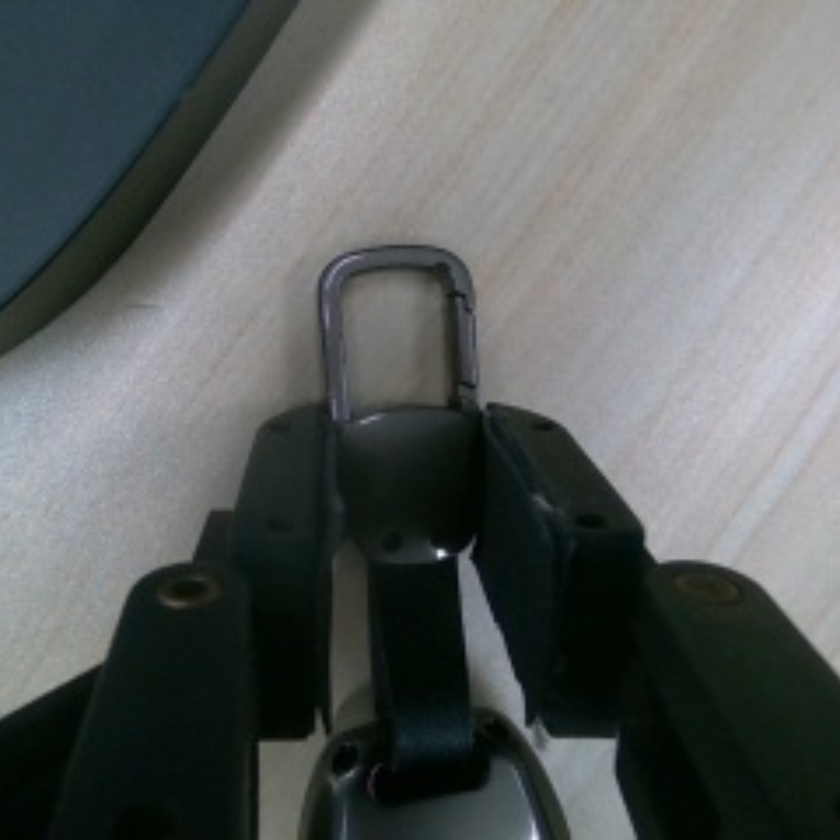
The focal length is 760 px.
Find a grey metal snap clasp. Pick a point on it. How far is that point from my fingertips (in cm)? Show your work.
Where the fingertips would meet: pixel (397, 470), depth ≈ 11.4 cm
Grey metal snap clasp: pixel (397, 330), depth ≈ 10.8 cm
Ahead = object depth - fingertip depth = 10.8 - 11.4 = -0.6 cm
Right of the fingertips ≈ 0.0 cm
Down from the fingertips ≈ -2.0 cm
Distance = √(ahead² + right² + down²) = √((-0.6)² + 0.0² + (-2.0)²) = 2.1 cm
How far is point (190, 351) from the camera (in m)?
0.105
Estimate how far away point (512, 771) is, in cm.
8.9
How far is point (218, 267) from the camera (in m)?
0.104
